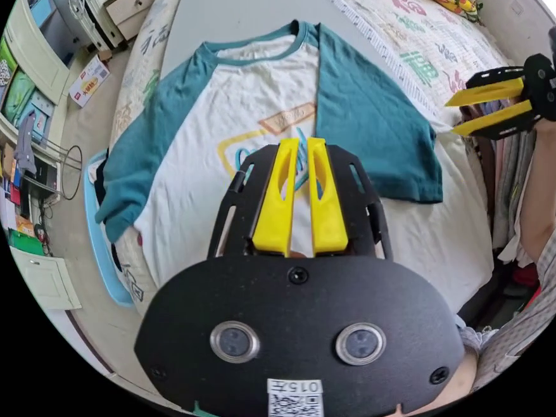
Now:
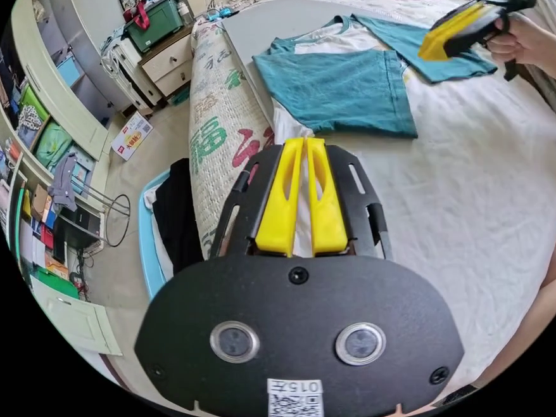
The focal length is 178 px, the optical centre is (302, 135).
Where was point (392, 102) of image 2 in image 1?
hidden
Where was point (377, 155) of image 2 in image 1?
hidden
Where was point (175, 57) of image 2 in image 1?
[140, 0]
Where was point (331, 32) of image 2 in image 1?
[270, 53]
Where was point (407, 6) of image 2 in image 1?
[403, 23]
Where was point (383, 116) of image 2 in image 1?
hidden
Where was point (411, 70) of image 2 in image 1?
hidden
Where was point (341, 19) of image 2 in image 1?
[298, 27]
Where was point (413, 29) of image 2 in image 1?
[380, 80]
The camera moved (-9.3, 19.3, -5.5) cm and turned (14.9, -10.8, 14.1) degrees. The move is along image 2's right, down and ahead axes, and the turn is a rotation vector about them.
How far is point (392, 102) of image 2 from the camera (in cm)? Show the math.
In image 1: hidden, so can't triangulate
Depth by eye ≈ 21.5 cm
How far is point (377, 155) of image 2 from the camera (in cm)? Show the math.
In image 1: hidden, so can't triangulate
Depth by eye ≈ 17.8 cm
